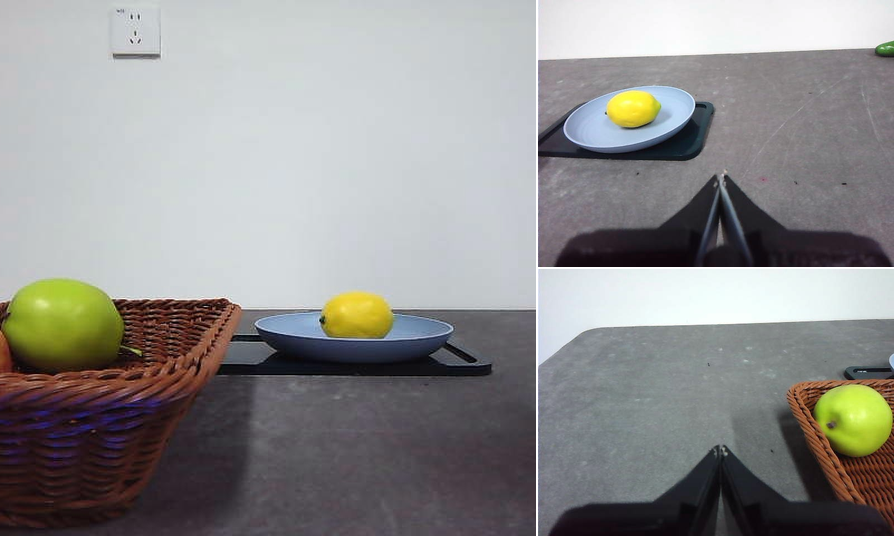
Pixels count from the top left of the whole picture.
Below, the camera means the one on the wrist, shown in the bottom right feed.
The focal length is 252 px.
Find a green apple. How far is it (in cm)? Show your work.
Position in the image: (853, 419)
Edge pixels: (835, 387), (876, 450)
Span in pixels = sqrt((876 - 835)**2 + (450 - 387)**2) = 75 px
True span ~ 7.1 cm
Distance from the camera = focal length * true span / span in pixels = 252 * 7.1 / 75 = 23.9 cm
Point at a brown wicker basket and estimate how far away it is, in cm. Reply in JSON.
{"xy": [826, 453], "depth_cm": 20.5}
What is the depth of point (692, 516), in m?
0.066
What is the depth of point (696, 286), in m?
0.687
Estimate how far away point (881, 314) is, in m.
0.770
